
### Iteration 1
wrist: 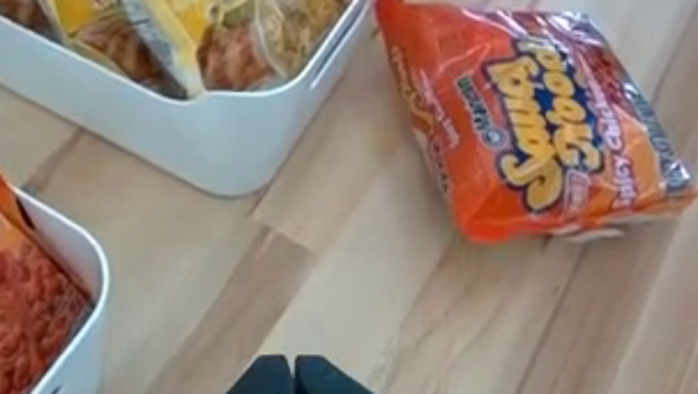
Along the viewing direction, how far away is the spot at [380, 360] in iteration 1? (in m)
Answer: 0.315 meters

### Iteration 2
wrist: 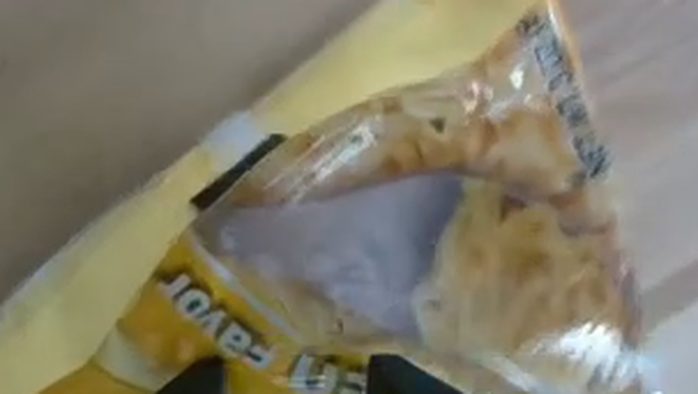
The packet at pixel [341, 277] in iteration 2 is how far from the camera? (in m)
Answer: 0.117 meters
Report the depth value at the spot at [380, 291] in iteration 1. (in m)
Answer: 0.333 meters
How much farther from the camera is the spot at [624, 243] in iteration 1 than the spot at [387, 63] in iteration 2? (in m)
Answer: 0.264 meters
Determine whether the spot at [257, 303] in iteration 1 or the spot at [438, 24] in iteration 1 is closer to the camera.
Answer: the spot at [257, 303] in iteration 1
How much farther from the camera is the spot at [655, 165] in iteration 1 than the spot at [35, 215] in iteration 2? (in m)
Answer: 0.252 meters
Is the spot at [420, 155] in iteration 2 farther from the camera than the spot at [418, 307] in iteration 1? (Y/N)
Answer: N
